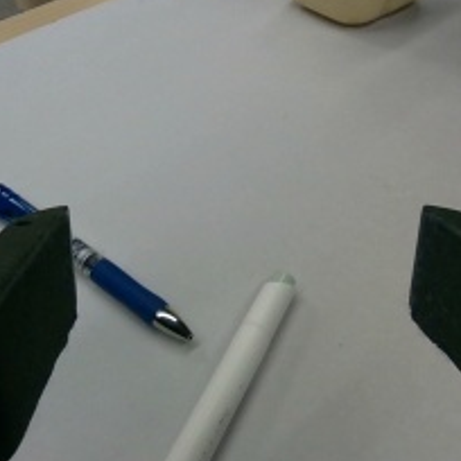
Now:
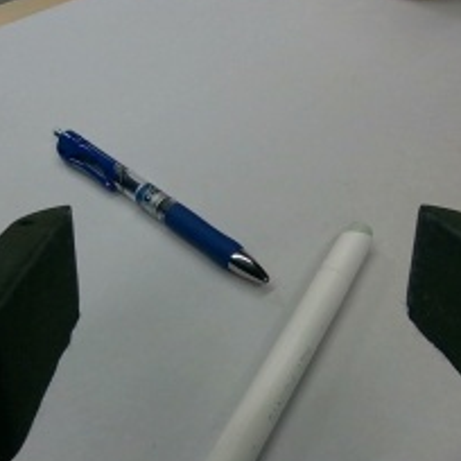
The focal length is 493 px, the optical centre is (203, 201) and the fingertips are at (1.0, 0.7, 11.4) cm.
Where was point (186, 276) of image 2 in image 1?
[112, 336]
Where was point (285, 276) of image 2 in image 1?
[209, 332]
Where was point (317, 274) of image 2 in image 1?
[239, 329]
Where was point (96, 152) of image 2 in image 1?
[25, 206]
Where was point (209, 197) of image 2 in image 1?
[136, 252]
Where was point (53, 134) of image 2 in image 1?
out of view
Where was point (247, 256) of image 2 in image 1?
[171, 314]
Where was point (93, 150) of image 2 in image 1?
[23, 204]
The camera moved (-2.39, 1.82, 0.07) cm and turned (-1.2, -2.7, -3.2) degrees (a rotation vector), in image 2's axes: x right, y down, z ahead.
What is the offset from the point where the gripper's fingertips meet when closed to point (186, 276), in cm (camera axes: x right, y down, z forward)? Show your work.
Same point in image 1: (112, 336)
Lens distortion: small
With the camera's turn undone = (112, 336) rotated by (1.2, 2.7, 3.2) degrees = (129, 319)
Disparity in x = 129 − 186 = -57 px
Pixels from centre = 129 − 203 = -74 px
Depth = (focal length × move right − pixels from centre × move ahead) / disparity = (493 × (-2.39) − (-74) × 0.07) / (-57) = (-1178.27 − (-5.18)) / (-57) = -1173.09 / (-57) = 20.6 cm
Right of the camera = (x − centre x) × depth / focal length = (186 − 203) × 20.6 / 493 = -0.7 cm
Down from the camera = (y − centre y) × depth / focal length = (276 − 201) × 20.6 / 493 = 3.1 cm
From the fingertips = (right, down, depth) − fingertips = (-0.7, 3.1, 20.6) − (1.0, 0.7, 11.4) = (-1.7, 2.4, 9.2) cm
Between the fingers? no
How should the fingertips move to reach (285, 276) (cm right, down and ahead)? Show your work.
Same point in image 1: (209, 332)
Lens distortion: small
With the camera's turn undone = (209, 332) rotated by (1.2, 2.7, 3.2) degrees = (225, 322)
Disparity in x = 225 − 285 = -60 px
Pixels from centre = 225 − 203 = 22 px
Depth = (focal length × move right − pixels from centre × move ahead) / disparity = (493 × (-2.39) − 22 × 0.07) / (-60) = (-1178.27 − 1.54) / (-60) = -1179.81 / (-60) = 19.7 cm
Right of the camera = (x − centre x) × depth / focal length = (285 − 203) × 19.7 / 493 = 3.3 cm
Down from the camera = (y − centre y) × depth / focal length = (276 − 201) × 19.7 / 493 = 3.0 cm
From the fingertips = (right, down, depth) − fingertips = (3.3, 3.0, 19.7) − (1.0, 0.7, 11.4) = (2.3, 2.3, 8.3) cm
Between the fingers? no
